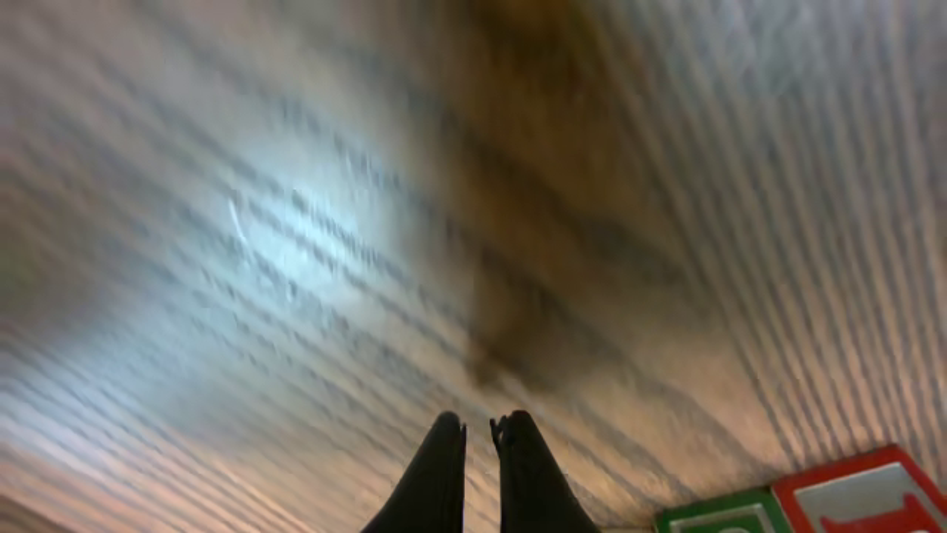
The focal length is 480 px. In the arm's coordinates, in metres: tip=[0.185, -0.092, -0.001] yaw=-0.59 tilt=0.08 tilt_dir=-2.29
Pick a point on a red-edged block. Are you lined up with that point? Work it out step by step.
Red-edged block: at (867, 496)
Spot straight below the gripper: (471, 393)
Error right in the picture ≈ 0.088 m
Error up in the picture ≈ -0.020 m
Picture right, in the arm's axes = (cos(yaw), sin(yaw)) = (cos(-0.59), sin(-0.59)) = (0.831, -0.556)
Picture up, in the arm's axes = (-sin(yaw), cos(yaw)) = (0.556, 0.831)
Move = error right · picture right + error up · picture up = 0.088 · (0.831, -0.556) + (-0.020) · (0.556, 0.831) = (0.062, -0.066) m
Target = tip + move = (0.185, -0.092) + (0.062, -0.066) = (0.247, -0.158) m
Length of the move = √(0.062² + (-0.066)²) = 0.091 m
Lined up (within 0.02 m)? 0.091 ≥ 0.02, so no
